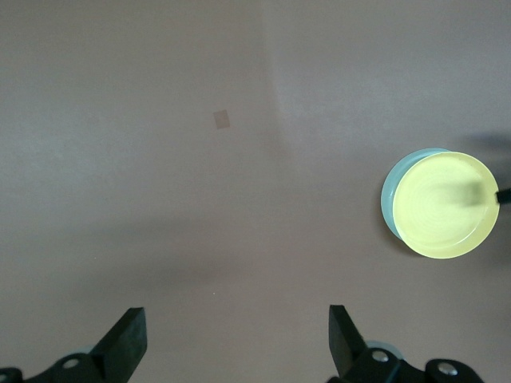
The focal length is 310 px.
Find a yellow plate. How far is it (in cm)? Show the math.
Position in the image: (445, 207)
Opposite edges: (445, 152), (445, 258)
Span in pixels = 258 − 152 = 106 px
True span ≈ 18.0 cm
Depth = focal length × true span / span in pixels = 310 × 18.0 / 106 = 52.6 cm
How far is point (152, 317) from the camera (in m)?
0.589
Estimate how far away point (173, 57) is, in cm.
53.1
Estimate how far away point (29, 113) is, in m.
0.542
